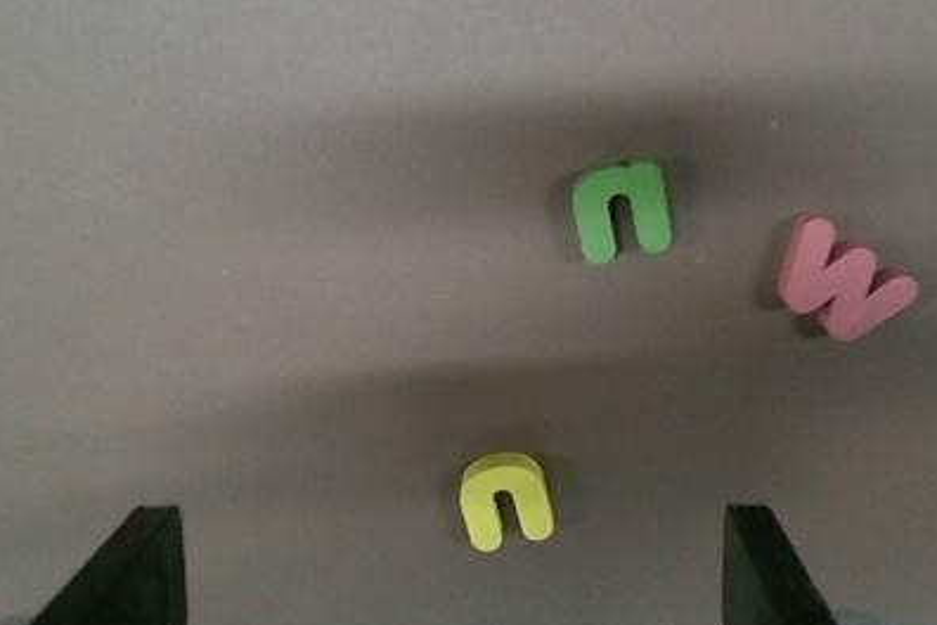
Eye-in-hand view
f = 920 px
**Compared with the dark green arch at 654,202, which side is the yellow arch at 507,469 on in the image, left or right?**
Left

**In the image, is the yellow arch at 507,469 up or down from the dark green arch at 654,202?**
Down

